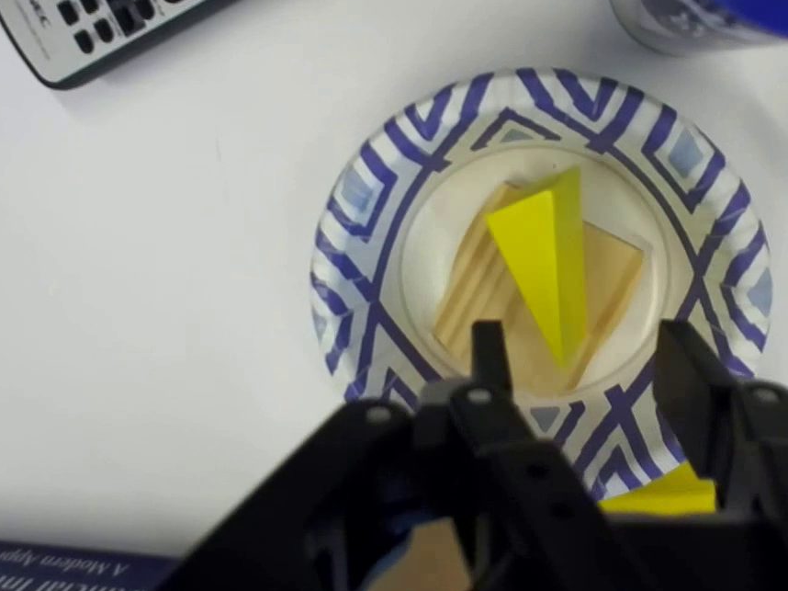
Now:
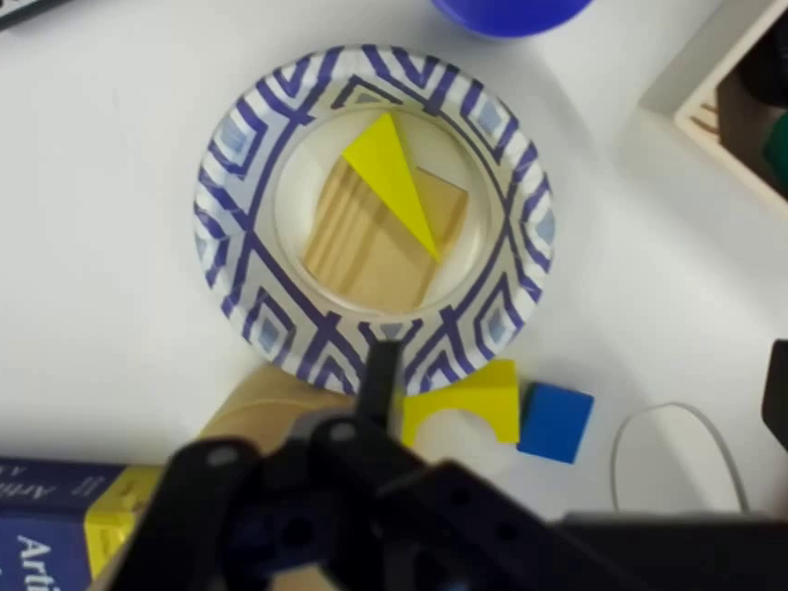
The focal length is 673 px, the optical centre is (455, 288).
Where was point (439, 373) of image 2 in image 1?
[615, 478]
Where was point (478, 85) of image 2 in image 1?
[669, 111]
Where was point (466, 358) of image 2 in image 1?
[649, 458]
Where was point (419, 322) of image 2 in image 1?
[579, 405]
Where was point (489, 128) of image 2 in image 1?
[684, 166]
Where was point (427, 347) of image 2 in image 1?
[595, 442]
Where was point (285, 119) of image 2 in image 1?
[417, 167]
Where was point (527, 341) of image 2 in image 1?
hidden
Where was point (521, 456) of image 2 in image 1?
hidden
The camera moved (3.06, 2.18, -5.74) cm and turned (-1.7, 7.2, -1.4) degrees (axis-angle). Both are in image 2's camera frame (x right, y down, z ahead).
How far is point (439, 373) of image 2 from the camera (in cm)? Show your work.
Same point in image 1: (615, 478)
Lens distortion: small
Without the rotation = (615, 478) rotated by (1.7, -7.2, 1.4) degrees = (523, 456)
Disparity in x = 523 − 439 = 84 px
Pixels from centre = 523 − 455 = 68 px
Depth = (focal length × move right − pixels from centre × move ahead) / disparity = (673 × 3.06 − 68 × (-5.74)) / 84 = (2059.38 − (-390.32)) / 84 = 2449.7 / 84 = 29.2 cm
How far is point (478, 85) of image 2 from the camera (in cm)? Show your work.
Same point in image 1: (669, 111)
Lens distortion: small
Without the rotation = (669, 111) rotated by (1.7, -7.2, 1.4) degrees = (585, 100)
Disparity in x = 585 − 478 = 107 px
Pixels from centre = 585 − 455 = 130 px
Depth = (focal length × move right − pixels from centre × move ahead) / disparity = (673 × 3.06 − 130 × (-5.74)) / 107 = (2059.38 − (-746.2)) / 107 = 2805.58 / 107 = 26.2 cm
